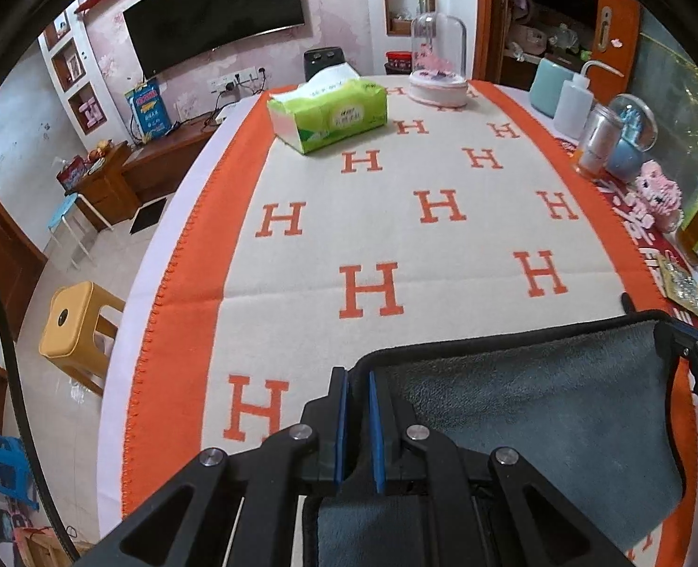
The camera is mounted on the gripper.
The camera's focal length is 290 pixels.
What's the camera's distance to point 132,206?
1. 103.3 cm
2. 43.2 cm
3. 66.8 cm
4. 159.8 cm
4.
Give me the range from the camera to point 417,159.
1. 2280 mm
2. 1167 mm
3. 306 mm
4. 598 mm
3.
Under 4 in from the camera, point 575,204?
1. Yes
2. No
2.
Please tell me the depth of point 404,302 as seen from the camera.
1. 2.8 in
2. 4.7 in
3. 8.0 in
3.
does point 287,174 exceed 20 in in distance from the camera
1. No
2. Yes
1.
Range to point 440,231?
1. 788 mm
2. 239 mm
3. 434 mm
2.
